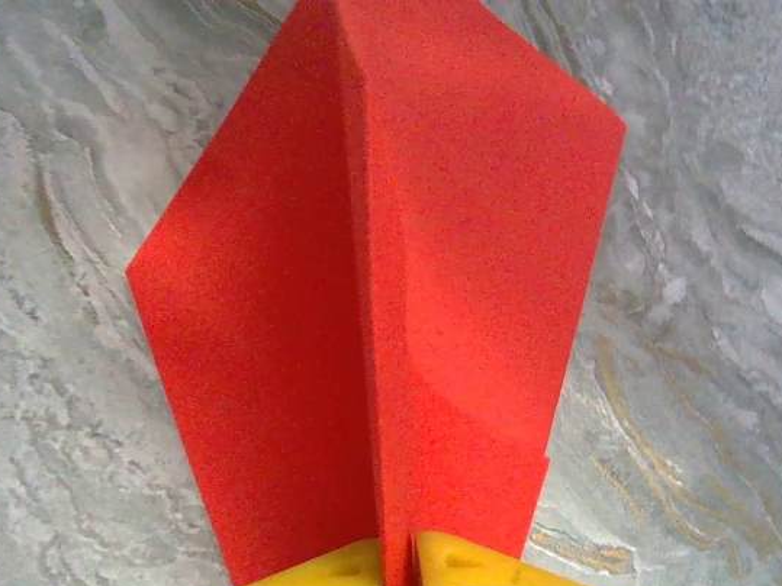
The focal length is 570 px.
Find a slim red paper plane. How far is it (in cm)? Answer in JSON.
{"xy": [360, 279], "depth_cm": 12.0}
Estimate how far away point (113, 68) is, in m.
0.137
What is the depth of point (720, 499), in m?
0.130
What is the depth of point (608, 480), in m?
0.127
